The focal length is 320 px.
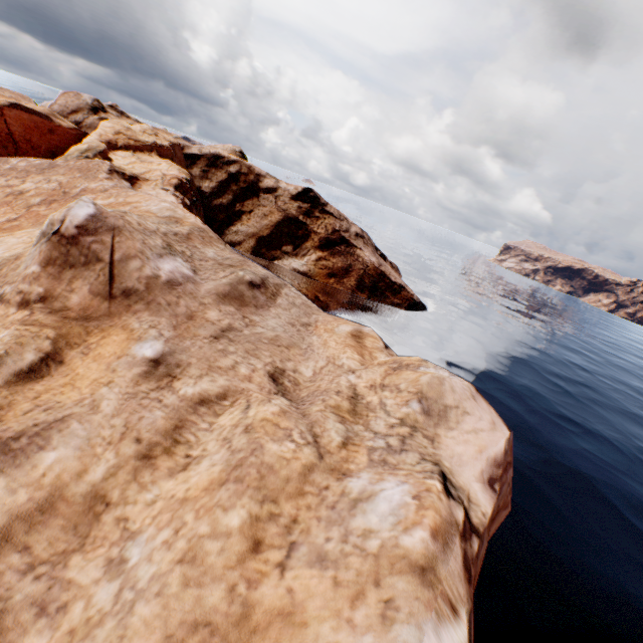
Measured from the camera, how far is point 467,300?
59125mm

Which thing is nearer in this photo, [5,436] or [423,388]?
[5,436]

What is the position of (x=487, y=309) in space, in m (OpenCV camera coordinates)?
(29.90, -2.08, 57.81)

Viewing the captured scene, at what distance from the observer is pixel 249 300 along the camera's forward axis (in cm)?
1088

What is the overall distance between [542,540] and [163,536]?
59.4 ft

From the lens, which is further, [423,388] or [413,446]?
[423,388]

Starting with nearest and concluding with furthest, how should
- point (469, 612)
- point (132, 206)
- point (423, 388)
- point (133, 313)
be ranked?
point (469, 612) → point (423, 388) → point (133, 313) → point (132, 206)

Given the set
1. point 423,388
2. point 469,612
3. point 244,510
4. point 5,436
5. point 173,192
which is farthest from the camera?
point 173,192

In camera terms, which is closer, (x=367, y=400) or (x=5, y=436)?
(x=5, y=436)

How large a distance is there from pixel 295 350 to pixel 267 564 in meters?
6.05

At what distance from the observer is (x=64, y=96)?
39.8 metres

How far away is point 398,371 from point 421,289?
4799 cm

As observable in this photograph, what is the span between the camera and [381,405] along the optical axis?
8297 mm

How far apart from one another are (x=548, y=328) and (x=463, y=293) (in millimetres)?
16587

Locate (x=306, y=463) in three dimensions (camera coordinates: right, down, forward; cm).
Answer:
(-28, 277, 627)

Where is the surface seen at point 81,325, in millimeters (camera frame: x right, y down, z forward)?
(-6358, 93, 8531)

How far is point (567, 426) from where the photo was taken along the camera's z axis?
88.8 feet

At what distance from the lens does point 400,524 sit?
5047 mm

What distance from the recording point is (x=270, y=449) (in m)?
6.33

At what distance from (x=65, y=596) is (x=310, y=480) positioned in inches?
153

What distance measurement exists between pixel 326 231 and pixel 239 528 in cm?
3834

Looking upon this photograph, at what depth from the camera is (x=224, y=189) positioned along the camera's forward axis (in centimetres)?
4041

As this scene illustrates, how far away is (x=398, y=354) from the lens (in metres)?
28.7
